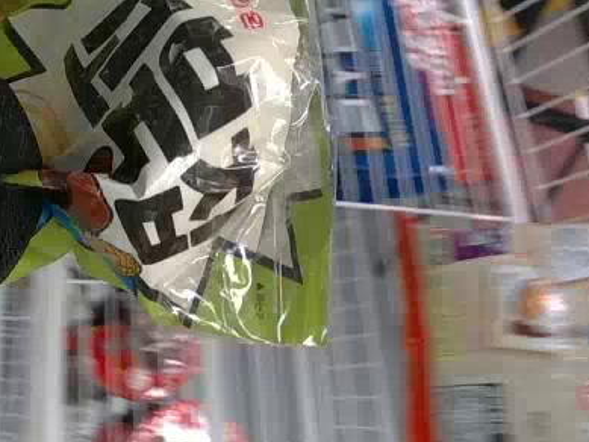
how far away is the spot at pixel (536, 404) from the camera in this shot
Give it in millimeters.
Approximately 276 mm.
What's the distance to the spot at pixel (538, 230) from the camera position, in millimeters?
Approximately 308 mm.
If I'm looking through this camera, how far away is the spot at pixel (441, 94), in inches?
Approximately 17.9 in.
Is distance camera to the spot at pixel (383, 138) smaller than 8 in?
No.
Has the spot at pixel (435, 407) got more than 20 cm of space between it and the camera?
Yes.
